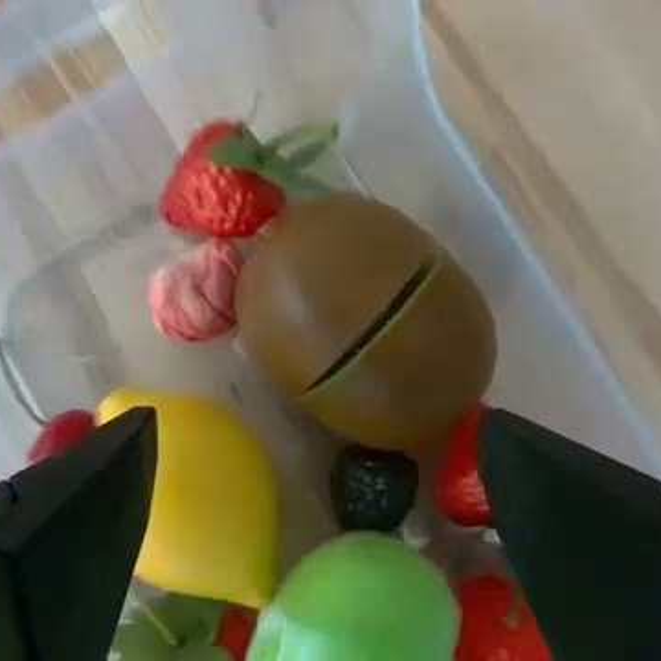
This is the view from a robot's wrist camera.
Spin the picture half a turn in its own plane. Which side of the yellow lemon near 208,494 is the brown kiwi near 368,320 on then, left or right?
left
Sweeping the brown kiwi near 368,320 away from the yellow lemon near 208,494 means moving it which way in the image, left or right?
right
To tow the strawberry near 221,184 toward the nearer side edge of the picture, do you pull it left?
yes
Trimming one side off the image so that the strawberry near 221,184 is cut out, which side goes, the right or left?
left
